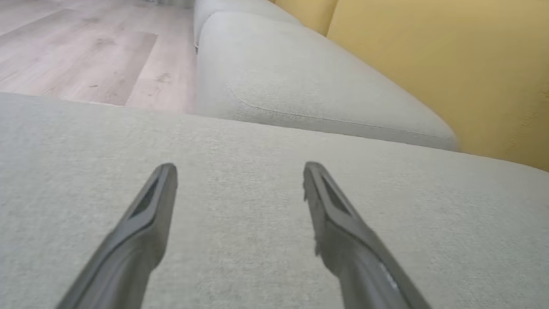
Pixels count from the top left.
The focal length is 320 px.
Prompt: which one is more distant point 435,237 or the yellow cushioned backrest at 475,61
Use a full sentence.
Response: As for point 435,237 and the yellow cushioned backrest at 475,61, the farther away is the yellow cushioned backrest at 475,61.

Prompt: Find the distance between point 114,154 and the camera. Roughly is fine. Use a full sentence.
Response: The distance from the camera to point 114,154 is 28 centimetres.

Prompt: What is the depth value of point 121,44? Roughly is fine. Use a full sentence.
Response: The depth of point 121,44 is 173 centimetres.

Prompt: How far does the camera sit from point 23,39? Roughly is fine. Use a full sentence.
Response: Point 23,39 lies at roughly 143 centimetres from the camera.

